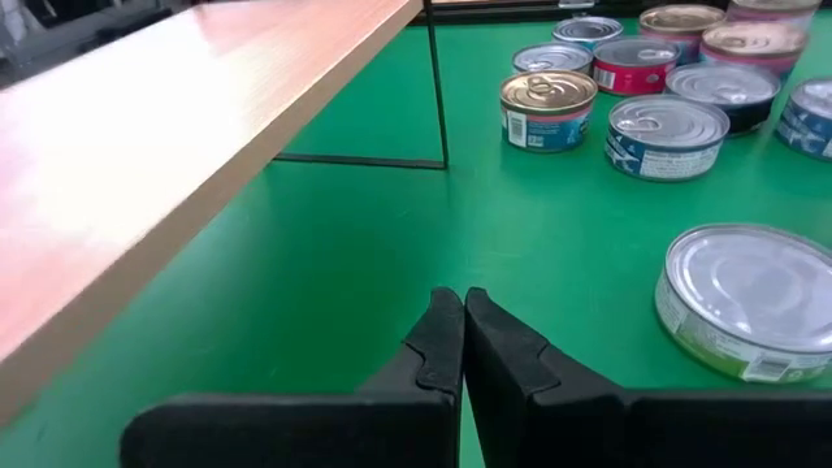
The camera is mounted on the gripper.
(1) To push the blue-labelled tin @ (804,128) off the farther of the photo's left and right edges, which side of it do I poke, left or right?
Solution: right
(2) To drop the silver-lidded tin @ (744,290) out of the shot soonest, which way should the camera pan, right or left?
Solution: left
(3) Nudging the silver-lidded tin @ (744,290) so it sits further from the image's vertical centre line means moving it which way, right or left?
Solution: right
